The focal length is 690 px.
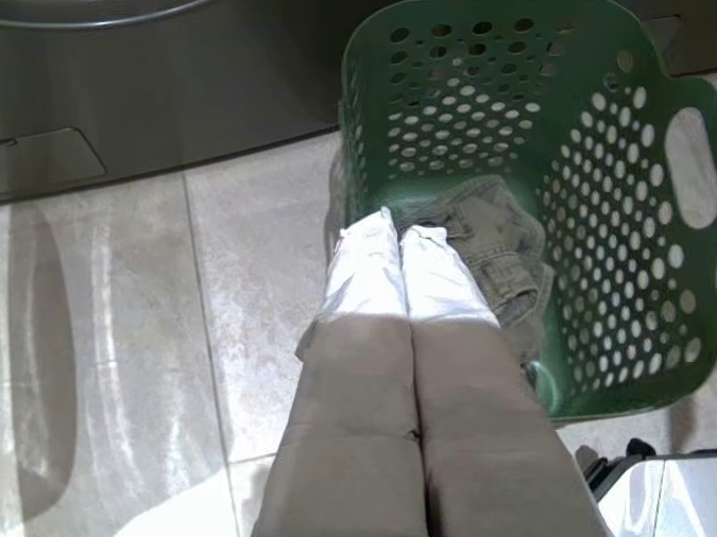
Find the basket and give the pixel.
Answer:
(610,206)

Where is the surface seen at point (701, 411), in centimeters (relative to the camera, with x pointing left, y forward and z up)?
(-38.9, 79.6, -16.3)

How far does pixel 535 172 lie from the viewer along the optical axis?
2.717 ft

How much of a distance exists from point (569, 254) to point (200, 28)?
454mm

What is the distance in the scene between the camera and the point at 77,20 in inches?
23.79

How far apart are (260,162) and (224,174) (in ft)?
0.160

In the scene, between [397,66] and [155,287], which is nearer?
[397,66]

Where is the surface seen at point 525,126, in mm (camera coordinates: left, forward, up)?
(-185, 784, 158)

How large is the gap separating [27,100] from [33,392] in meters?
0.329

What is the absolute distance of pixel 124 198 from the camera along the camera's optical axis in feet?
2.824

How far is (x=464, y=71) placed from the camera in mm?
696

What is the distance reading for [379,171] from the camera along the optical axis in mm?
822

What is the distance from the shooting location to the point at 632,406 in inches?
21.83

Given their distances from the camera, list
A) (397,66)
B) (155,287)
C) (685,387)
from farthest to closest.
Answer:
(155,287) → (397,66) → (685,387)

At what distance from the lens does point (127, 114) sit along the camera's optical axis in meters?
0.742

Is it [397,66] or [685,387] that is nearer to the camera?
[685,387]

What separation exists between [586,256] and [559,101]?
0.537 feet

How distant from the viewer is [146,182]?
871mm
